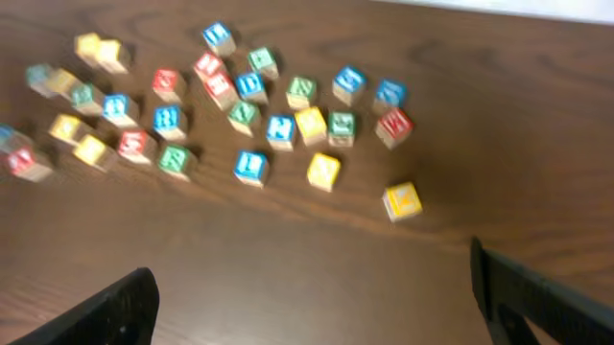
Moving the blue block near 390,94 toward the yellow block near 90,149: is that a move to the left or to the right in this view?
left
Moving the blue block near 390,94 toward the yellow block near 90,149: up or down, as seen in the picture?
down
